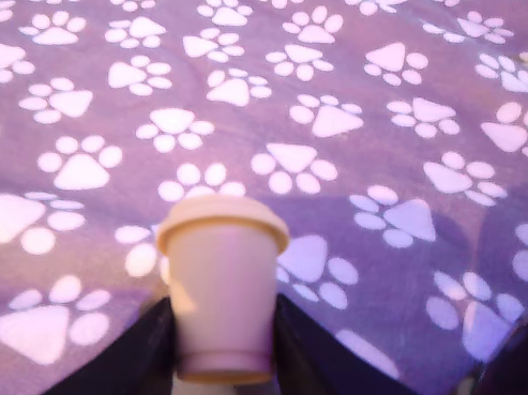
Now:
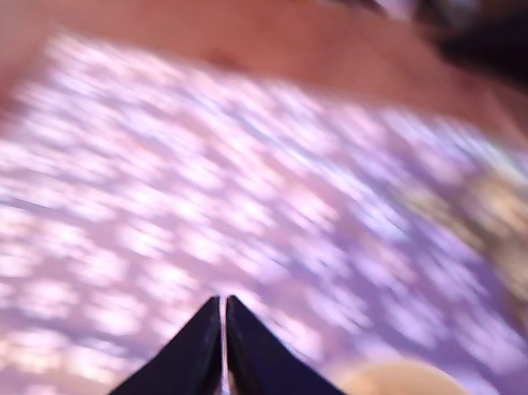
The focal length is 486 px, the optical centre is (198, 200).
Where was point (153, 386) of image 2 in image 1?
on the gripper
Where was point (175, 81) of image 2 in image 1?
out of view
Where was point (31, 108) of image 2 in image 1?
out of view
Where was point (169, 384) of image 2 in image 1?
on the gripper
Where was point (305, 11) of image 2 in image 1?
out of view
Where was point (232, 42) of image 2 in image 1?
out of view
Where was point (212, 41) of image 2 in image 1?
out of view
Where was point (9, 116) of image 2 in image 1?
out of view
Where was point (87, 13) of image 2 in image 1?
out of view
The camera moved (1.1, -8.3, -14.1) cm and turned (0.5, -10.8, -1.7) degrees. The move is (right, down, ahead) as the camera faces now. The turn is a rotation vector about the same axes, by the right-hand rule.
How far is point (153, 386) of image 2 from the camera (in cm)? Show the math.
Same point in image 1: it moves with the camera, so can't triangulate
Depth by eye ≈ 8.6 cm
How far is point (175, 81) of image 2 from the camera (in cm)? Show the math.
Same point in image 1: out of view, so can't triangulate
Depth by eye ≈ 51.2 cm
